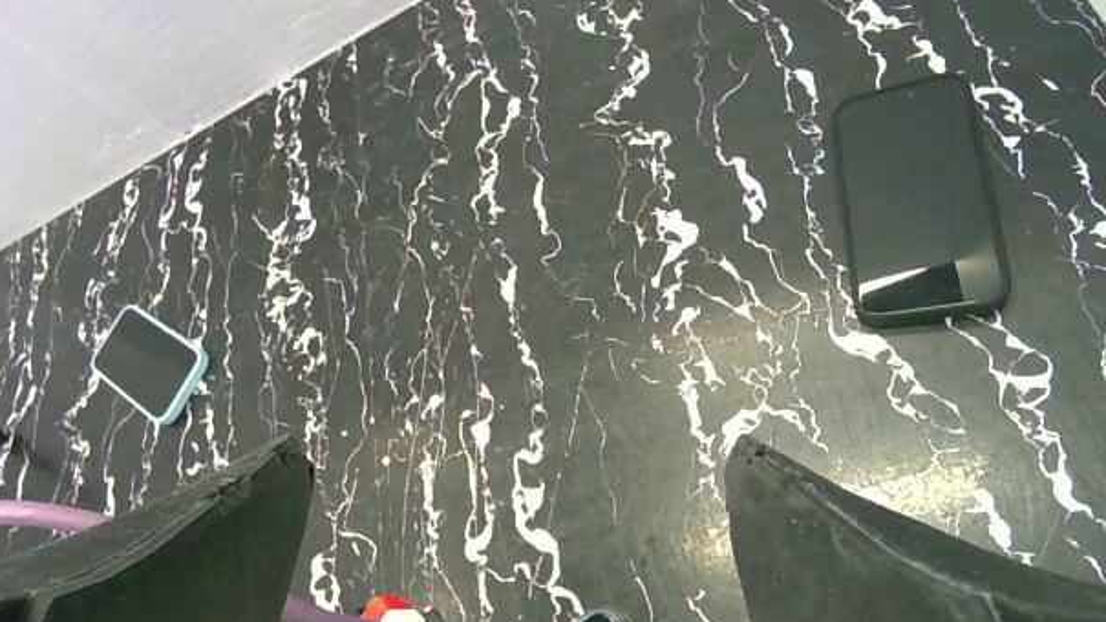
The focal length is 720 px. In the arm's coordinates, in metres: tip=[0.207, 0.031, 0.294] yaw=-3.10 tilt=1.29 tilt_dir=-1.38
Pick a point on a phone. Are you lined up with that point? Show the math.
Phone: at (925, 242)
Going straight down, the gripper lands at: (759, 575)
Error right in the picture ≈ 0.112 m
Error up in the picture ≈ 0.170 m
Picture right, in the arm's axes = (cos(yaw), sin(yaw)) = (cos(-3.10), sin(-3.10)) = (-0.999, -0.042)
Picture up, in the arm's axes = (-sin(yaw), cos(yaw)) = (0.042, -0.999)
Move = error right × picture right + error up × picture up = 0.112 × (-0.999, -0.042) + 0.170 × (0.042, -0.999) = (-0.105, -0.175) m
Target = tip + move = (0.207, 0.031) + (-0.105, -0.175) = (0.102, -0.144) m
Distance to move = √((-0.105)² + (-0.175)²) = 0.204 m
Lined up (within 0.02 m)? 0.204 ≥ 0.02, so no
